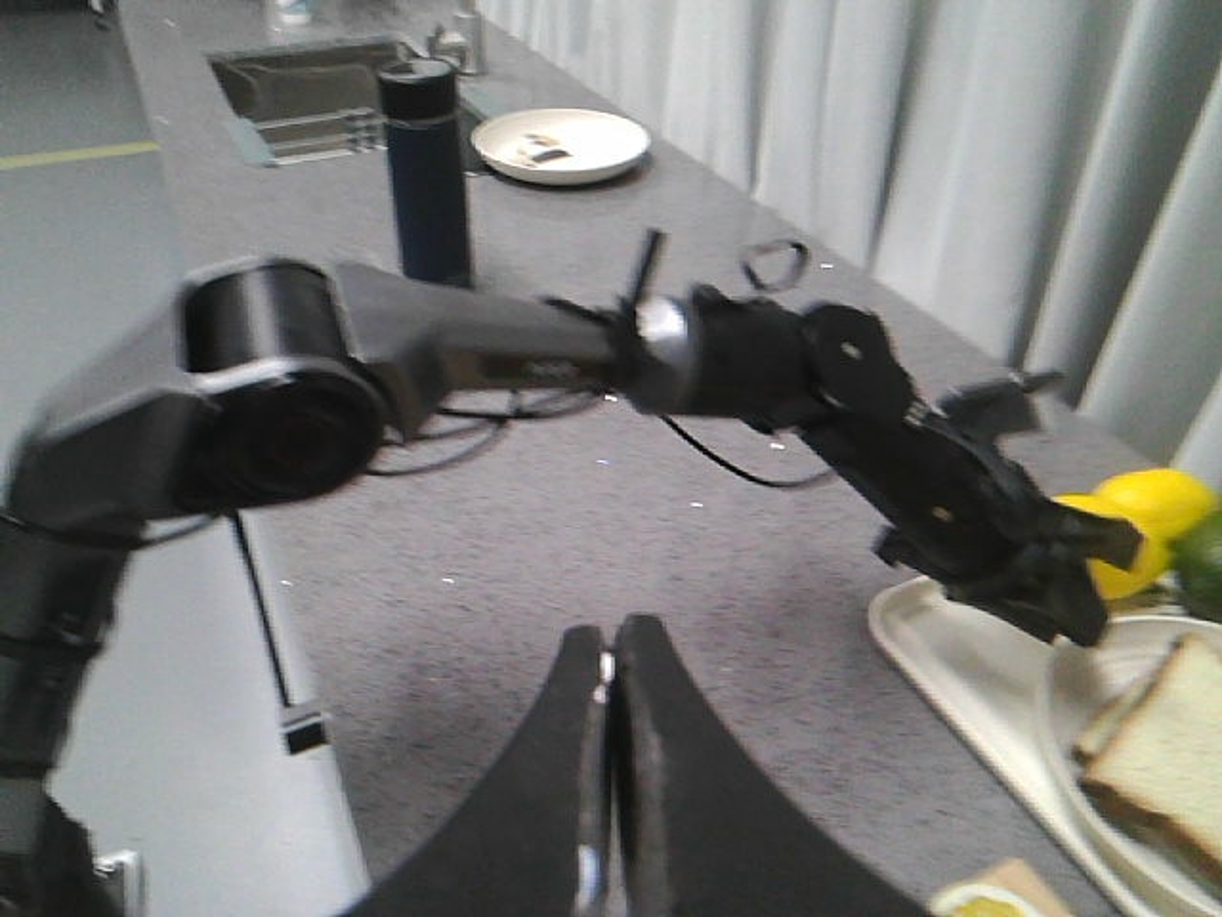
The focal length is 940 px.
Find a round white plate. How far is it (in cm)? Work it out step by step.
Pixel: (541, 144)
Edges: (474, 147), (648, 147)
Size in pixels = 648 - 474 = 174 px
Actual size ≈ 22.1 cm
Distance = focal length × actual size / size in pixels = 940 × 22.1 / 174 = 119.4 cm
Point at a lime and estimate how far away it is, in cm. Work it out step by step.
Pixel: (1198, 553)
Edges: (1197, 526), (1197, 614)
Size in pixels = 614 - 526 = 88 px
Actual size ≈ 5.4 cm
Distance = focal length × actual size / size in pixels = 940 × 5.4 / 88 = 57.7 cm
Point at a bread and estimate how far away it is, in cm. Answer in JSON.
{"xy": [1152, 778], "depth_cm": 45.8}
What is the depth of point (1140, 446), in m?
0.792
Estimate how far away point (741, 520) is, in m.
0.674
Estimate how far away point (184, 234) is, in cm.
103.8
